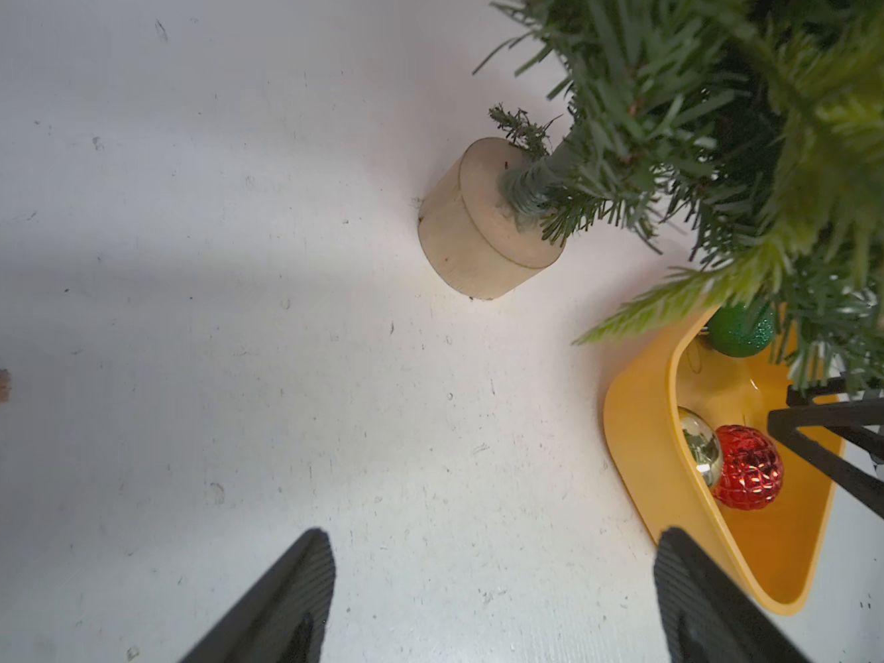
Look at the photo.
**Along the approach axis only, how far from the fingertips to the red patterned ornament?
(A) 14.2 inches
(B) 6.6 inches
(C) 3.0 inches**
B

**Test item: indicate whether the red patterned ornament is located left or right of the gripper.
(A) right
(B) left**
A

